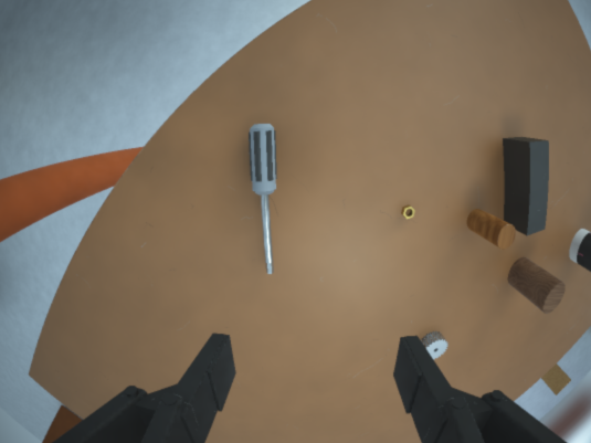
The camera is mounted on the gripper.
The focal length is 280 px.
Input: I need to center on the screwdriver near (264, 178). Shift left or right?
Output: Left.
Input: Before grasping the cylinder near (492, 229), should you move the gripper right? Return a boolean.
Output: True
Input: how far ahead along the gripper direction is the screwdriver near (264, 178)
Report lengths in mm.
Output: 90 millimetres.
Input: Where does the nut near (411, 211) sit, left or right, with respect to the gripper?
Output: Right.
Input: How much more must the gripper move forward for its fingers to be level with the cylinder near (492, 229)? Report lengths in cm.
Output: 10.0 centimetres.
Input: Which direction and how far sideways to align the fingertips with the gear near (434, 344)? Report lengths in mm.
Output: 128 millimetres to the right.
